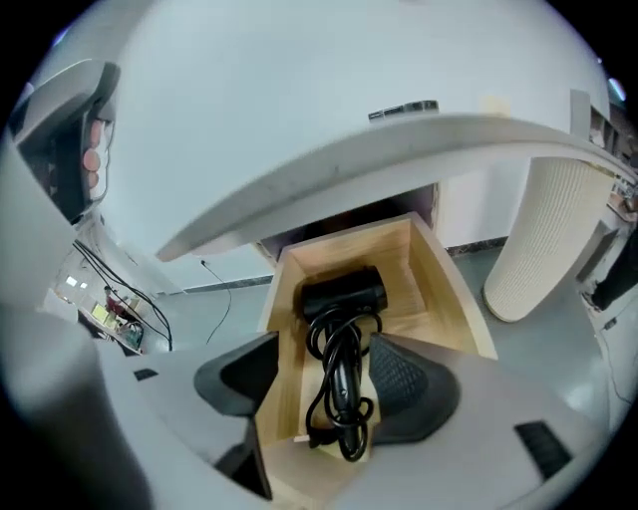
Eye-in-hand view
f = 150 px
<question>The spot at pixel (320,357): more than 10 cm from the lens or not? (Y/N)</question>
<answer>Y</answer>
<question>Need to know the nearer one: the spot at pixel (316,258) or the spot at pixel (251,288). Use a full sentence.</question>
<answer>Of the spot at pixel (316,258) and the spot at pixel (251,288), nearest the camera position is the spot at pixel (316,258).</answer>
<question>What's the camera depth reading for the spot at pixel (221,324)? [centimeters] Use a full sentence.</question>
<answer>The spot at pixel (221,324) appears at a camera distance of 113.8 cm.</answer>
<question>Find the distance between the spot at pixel (223,300) and the camera. [centimeters] Use a full sentence.</question>
<answer>The spot at pixel (223,300) is at a depth of 135.6 cm.</answer>
<question>Tell me how far into the scene the spot at pixel (288,253) sits, measured from the camera. [centimeters] Use a full sentence.</question>
<answer>The scene depth at the spot at pixel (288,253) is 26.4 cm.</answer>
